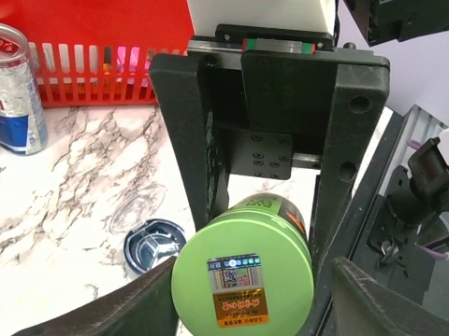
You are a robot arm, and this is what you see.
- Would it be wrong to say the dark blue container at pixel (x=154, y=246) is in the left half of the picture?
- no
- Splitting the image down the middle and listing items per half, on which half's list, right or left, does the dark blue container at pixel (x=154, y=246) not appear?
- right
